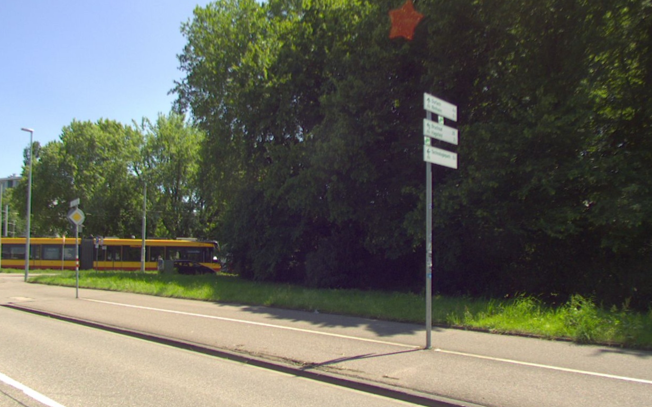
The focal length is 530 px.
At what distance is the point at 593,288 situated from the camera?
1681 cm

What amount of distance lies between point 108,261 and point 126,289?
34.4 m

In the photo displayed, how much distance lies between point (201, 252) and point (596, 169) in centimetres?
4261

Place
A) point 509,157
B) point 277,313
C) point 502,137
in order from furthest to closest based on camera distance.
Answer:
point 502,137 > point 509,157 > point 277,313

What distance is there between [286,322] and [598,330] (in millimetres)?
5922

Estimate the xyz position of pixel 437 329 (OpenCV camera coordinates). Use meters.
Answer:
(2.15, 2.40, 10.40)

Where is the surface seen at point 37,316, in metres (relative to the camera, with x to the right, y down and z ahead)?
(-8.06, 3.05, 13.94)

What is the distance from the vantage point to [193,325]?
11.0 m

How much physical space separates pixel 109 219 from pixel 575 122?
61.3m

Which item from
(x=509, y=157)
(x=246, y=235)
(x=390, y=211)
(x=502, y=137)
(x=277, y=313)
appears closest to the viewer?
(x=277, y=313)

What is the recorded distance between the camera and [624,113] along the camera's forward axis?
62.3ft

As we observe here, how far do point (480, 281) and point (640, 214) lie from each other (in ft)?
30.5

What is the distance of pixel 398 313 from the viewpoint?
11.6m

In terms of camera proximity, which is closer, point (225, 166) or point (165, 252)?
point (225, 166)

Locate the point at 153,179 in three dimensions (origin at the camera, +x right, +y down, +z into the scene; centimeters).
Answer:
(-2025, -275, 6067)

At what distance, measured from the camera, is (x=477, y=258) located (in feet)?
71.9

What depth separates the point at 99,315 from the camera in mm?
13309

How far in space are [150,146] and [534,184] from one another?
6053 centimetres

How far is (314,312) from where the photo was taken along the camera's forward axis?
1291cm

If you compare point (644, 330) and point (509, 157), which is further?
point (509, 157)

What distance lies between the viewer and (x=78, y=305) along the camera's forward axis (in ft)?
51.1

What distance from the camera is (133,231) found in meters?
63.2

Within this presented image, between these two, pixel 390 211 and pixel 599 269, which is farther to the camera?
pixel 390 211
